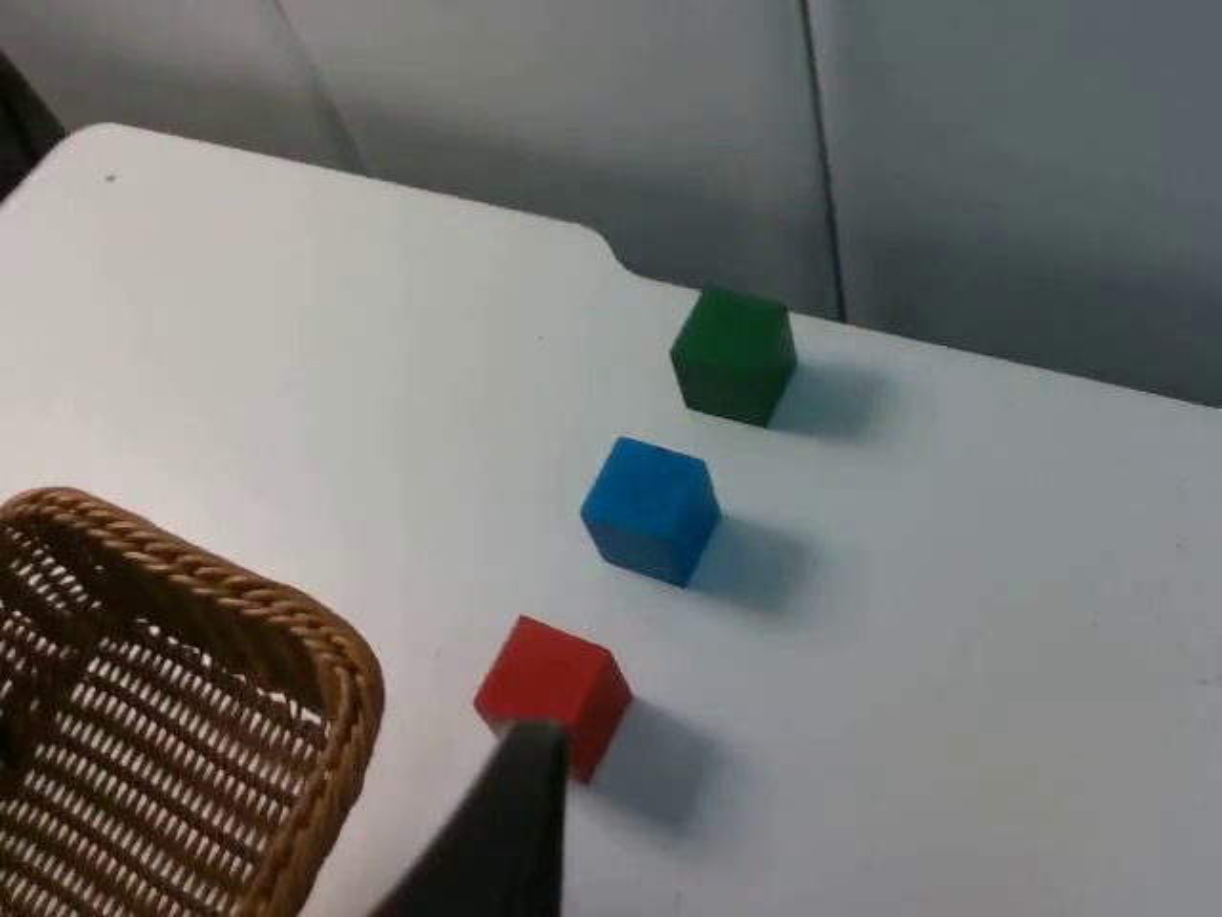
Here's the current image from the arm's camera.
If the green cube at (x=732, y=354) got shoved toward the red cube at (x=548, y=673), would it move to the right from the camera's view?
Answer:
No
If I put my fingers on the left side of the red cube at (x=548, y=673), from the camera's view, are they between the red cube at (x=548, y=673) and the green cube at (x=732, y=354)?
Answer:
No
